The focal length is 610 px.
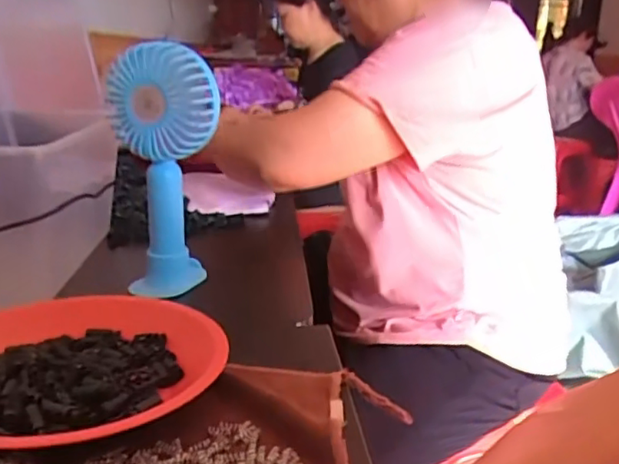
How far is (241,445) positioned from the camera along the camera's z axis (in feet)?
1.10

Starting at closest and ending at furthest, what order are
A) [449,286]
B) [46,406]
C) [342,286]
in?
[46,406], [449,286], [342,286]

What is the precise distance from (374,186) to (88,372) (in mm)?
490

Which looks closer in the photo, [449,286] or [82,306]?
[82,306]

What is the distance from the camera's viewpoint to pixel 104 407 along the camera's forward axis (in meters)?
0.34

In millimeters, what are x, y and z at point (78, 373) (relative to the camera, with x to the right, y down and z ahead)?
(-141, 86, 372)

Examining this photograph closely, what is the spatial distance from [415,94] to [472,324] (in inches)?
11.99

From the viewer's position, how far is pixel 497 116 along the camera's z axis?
80.0cm

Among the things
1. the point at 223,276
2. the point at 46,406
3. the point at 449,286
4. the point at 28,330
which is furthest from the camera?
the point at 449,286

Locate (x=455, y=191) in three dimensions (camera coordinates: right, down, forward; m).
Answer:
(0.196, -0.054, 0.816)

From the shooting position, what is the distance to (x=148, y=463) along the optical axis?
1.040 feet

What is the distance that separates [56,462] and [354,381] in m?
0.19

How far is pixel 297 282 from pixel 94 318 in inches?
12.47

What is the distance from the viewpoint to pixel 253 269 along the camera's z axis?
0.72 meters

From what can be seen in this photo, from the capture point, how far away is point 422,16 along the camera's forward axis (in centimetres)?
86.8

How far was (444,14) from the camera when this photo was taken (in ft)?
3.16

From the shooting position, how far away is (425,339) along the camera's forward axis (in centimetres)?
80.0

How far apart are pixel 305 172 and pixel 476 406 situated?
0.39 metres

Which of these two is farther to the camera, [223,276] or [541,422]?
[223,276]

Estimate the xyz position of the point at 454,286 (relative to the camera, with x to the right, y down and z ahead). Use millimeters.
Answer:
(192, 73, 807)

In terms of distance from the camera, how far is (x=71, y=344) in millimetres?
426

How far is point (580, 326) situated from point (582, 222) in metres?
0.46

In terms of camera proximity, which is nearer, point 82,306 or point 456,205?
point 82,306
